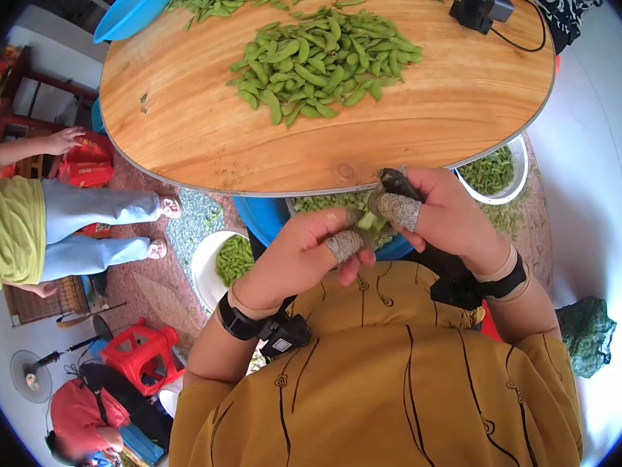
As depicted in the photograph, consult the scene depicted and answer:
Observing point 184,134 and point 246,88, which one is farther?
point 184,134

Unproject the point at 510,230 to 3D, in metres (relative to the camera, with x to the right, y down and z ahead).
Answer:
(0.988, -0.007, 0.885)

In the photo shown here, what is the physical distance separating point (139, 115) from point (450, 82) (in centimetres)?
49.2

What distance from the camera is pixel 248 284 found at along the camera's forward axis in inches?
8.81

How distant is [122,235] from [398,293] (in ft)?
5.47

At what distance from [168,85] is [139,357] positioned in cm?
139.3

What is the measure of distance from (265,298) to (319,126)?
19.6cm

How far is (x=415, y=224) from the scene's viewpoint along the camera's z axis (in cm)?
18.3

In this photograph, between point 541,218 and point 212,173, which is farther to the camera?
point 541,218

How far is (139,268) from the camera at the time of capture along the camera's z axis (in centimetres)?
123.4

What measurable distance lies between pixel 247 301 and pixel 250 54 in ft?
0.99

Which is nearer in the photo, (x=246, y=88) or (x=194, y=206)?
(x=246, y=88)

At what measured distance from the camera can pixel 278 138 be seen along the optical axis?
10.52 inches

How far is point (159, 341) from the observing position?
1.22 meters

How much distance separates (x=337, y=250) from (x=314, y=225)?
30 millimetres

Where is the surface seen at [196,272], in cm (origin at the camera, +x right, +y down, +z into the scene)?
(-38.8, 13.3, 74.0)

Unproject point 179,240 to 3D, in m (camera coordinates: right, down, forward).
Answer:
(-0.716, 0.044, 1.163)

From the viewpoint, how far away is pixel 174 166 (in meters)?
0.30

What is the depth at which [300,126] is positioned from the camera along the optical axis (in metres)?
0.26

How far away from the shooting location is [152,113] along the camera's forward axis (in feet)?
0.97

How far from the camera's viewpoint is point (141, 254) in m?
1.08
